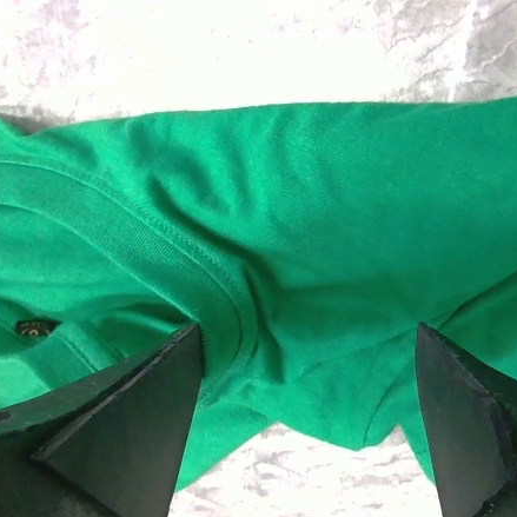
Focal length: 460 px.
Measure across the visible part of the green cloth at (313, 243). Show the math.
Real span ~ 13.3 cm
Endpoints: (307, 104), (323, 439)
Span in pixels = sqrt((323 - 307)**2 + (439 - 104)**2) = 335 px
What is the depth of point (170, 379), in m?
0.119
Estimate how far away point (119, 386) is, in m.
0.094
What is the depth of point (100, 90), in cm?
18.9
